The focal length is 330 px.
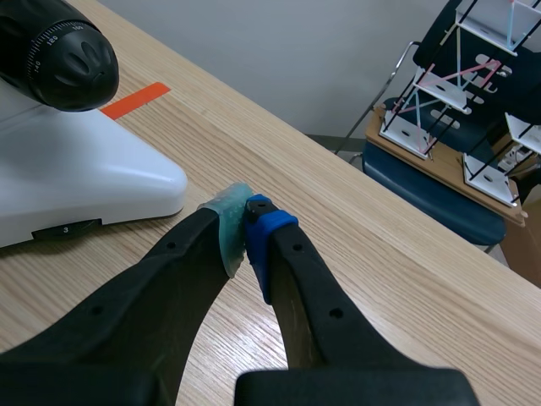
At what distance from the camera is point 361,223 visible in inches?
13.80

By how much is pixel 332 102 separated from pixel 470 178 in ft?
1.909

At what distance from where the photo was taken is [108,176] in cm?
23.4

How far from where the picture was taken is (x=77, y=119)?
23.8 cm

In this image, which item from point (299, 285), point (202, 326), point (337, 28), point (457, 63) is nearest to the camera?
point (299, 285)

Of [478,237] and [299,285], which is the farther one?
[478,237]

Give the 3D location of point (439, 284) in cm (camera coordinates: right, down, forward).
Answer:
(16.6, 8.4, 33.2)

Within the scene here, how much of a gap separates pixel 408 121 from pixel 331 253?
91.9 centimetres

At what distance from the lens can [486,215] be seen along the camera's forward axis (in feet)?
3.190

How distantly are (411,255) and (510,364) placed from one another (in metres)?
0.128

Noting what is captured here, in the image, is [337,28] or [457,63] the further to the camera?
[337,28]

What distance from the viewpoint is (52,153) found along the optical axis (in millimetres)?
220

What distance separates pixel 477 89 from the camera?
94.9 centimetres

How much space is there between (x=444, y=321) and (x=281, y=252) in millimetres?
284

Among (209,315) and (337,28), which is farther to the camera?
(337,28)

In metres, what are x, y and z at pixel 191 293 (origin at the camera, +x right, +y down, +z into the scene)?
(-0.024, 0.026, 0.093)

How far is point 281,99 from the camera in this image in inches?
49.46

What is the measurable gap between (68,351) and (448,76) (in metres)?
1.102

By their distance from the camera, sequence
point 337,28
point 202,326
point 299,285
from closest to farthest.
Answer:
point 299,285 → point 202,326 → point 337,28

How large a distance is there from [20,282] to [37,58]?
0.497 feet

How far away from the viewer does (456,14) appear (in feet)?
2.799

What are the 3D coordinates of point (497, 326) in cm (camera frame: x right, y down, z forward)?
(21.8, 12.4, 32.1)

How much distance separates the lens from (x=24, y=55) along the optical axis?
15.7 cm
